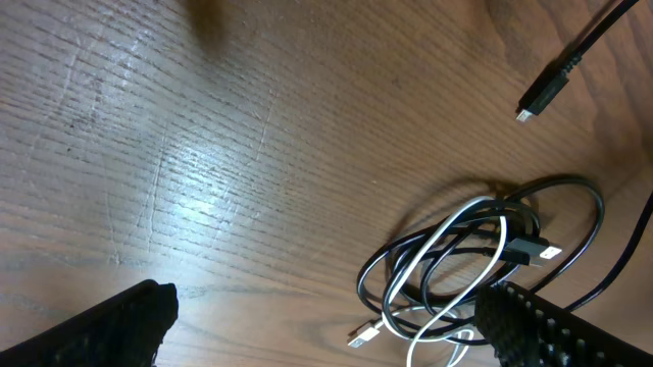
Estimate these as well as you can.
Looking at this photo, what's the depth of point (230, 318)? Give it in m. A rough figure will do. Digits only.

0.23

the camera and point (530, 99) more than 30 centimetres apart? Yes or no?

no

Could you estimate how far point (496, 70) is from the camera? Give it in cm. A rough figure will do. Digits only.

15

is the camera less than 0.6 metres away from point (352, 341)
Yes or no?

yes

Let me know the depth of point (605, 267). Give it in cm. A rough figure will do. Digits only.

30

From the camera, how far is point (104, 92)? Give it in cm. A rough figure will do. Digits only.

12

